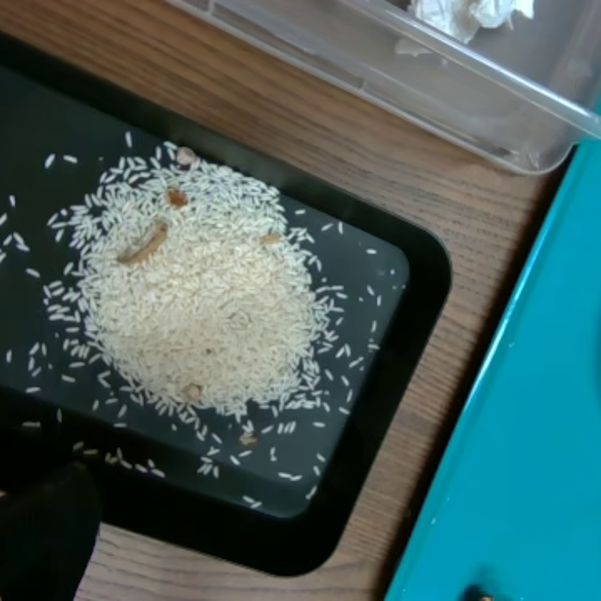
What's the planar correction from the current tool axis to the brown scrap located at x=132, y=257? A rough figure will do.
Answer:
Left 11 centimeters, then down 3 centimeters.
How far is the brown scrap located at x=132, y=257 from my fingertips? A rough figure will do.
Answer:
About 21 centimeters.
